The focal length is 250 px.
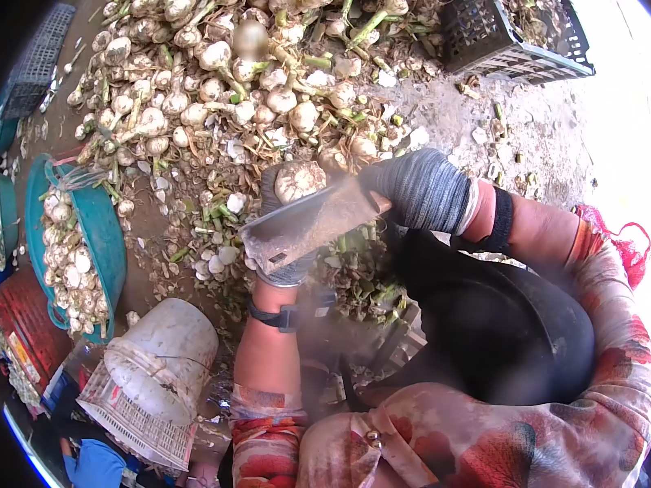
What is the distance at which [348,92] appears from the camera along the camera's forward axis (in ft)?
1.24

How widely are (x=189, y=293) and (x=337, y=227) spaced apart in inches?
20.43

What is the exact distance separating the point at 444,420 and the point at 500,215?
0.676 ft

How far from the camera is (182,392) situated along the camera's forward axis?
377mm

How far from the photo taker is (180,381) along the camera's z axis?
15.22 inches

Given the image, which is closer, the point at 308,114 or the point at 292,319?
the point at 292,319

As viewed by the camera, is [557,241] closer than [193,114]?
Yes

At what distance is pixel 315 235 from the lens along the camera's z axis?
236mm

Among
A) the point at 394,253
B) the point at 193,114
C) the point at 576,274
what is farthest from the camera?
the point at 394,253

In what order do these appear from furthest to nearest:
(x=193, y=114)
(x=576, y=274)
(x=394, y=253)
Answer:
(x=394, y=253)
(x=193, y=114)
(x=576, y=274)

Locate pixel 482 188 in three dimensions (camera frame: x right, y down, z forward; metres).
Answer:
(0.168, -0.062, 0.227)

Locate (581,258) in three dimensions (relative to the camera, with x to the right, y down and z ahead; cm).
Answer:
(28.1, 1.5, 16.5)

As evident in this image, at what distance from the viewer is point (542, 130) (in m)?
0.42

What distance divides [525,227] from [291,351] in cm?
31.2

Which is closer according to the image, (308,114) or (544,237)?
(544,237)

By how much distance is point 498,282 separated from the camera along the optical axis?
7.27 inches

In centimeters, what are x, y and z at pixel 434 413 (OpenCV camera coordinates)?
(8.2, 13.3, 14.8)

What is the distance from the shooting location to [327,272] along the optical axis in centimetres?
48.7

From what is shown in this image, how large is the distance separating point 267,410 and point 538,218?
1.260ft

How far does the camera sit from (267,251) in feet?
0.73

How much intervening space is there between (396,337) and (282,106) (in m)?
0.60

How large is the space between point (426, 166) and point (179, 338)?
0.57 metres

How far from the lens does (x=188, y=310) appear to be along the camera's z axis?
0.56 metres
